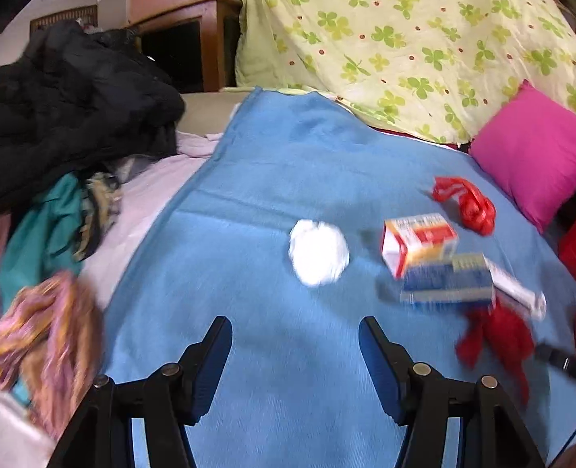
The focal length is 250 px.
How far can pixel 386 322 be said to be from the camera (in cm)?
21.0

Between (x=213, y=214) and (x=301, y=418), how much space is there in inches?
10.32

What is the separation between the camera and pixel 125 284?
0.767 feet

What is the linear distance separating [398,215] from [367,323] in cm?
27.0

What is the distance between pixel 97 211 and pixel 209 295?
0.25m

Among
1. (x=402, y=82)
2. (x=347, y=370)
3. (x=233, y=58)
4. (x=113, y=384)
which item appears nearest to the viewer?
(x=113, y=384)

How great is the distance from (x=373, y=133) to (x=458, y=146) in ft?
1.32

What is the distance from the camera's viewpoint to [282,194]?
360 mm

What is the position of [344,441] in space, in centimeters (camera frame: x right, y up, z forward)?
(4.3, -15.7, 13.6)

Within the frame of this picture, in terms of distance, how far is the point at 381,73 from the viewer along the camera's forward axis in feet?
2.31

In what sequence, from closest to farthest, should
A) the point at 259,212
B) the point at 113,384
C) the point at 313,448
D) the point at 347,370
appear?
1. the point at 113,384
2. the point at 313,448
3. the point at 347,370
4. the point at 259,212

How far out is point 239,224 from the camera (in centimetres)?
30.5

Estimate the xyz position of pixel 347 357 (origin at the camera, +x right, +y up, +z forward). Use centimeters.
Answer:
(5.0, -10.3, 18.5)

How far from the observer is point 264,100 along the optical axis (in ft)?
1.77

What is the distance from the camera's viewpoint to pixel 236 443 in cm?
13.6

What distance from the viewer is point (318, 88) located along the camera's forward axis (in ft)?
2.46

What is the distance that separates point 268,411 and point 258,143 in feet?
1.55

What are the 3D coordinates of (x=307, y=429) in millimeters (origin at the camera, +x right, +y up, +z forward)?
(15, -148, 145)

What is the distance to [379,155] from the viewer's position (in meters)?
0.49

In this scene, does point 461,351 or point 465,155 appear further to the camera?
point 465,155

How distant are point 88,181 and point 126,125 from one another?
0.387 ft

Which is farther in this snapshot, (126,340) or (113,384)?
(126,340)

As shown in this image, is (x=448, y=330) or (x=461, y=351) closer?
(x=461, y=351)
